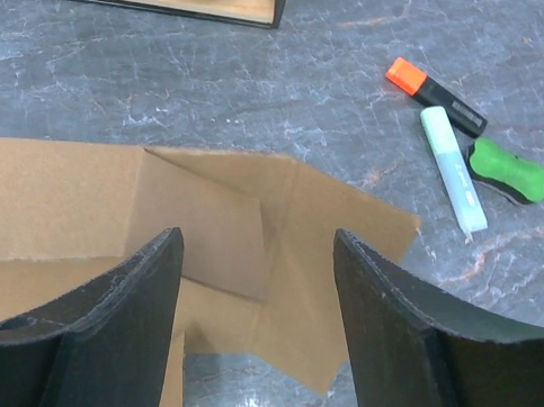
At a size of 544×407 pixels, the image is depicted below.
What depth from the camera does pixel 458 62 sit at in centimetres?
44.9

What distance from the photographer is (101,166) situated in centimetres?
16.6

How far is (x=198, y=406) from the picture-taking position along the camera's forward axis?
301 mm

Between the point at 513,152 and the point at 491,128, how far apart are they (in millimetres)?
30

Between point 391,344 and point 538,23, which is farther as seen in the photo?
point 538,23

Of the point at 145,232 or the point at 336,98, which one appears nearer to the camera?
the point at 145,232

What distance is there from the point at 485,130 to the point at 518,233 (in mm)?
102

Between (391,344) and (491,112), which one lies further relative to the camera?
(491,112)

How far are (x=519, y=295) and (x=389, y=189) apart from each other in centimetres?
13.7

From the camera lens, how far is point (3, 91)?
350mm

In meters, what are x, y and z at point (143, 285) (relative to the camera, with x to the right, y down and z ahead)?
(-0.029, 0.019, 0.101)

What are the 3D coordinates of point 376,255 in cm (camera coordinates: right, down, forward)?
(2.7, 1.4, 11.7)

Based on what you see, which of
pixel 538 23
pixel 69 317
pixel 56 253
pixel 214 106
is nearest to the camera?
pixel 69 317

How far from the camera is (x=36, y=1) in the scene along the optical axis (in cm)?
38.4

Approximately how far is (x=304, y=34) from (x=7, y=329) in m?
0.408

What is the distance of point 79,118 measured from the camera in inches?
13.93

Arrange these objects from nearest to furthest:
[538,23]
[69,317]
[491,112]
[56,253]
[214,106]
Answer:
[69,317] < [56,253] < [214,106] < [491,112] < [538,23]

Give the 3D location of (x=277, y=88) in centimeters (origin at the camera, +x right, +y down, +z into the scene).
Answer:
(0.5, -10.6, 39.8)

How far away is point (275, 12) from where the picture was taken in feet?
1.337

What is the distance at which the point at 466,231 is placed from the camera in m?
0.378

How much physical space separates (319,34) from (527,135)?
22.8 centimetres

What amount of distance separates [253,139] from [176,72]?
0.094 metres

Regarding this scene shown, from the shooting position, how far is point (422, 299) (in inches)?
3.50
